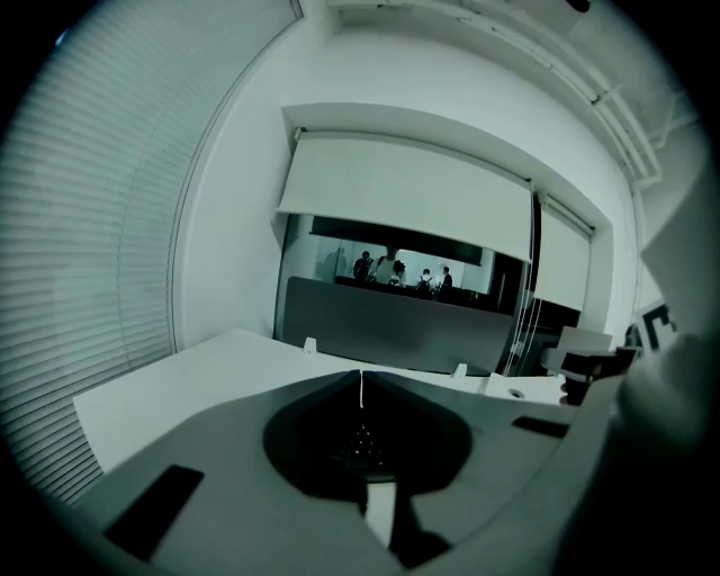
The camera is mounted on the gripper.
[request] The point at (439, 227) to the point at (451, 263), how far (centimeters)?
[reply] 55.0
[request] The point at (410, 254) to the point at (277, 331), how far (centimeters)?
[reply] 101.7
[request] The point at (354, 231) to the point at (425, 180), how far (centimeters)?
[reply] 59.5
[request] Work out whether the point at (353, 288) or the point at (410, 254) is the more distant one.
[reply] point at (410, 254)
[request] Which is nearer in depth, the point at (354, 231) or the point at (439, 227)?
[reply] point at (439, 227)
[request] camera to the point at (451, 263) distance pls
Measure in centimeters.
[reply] 111.9
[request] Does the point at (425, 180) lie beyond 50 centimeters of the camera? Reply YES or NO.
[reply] YES
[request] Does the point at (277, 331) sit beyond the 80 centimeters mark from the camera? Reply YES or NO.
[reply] YES
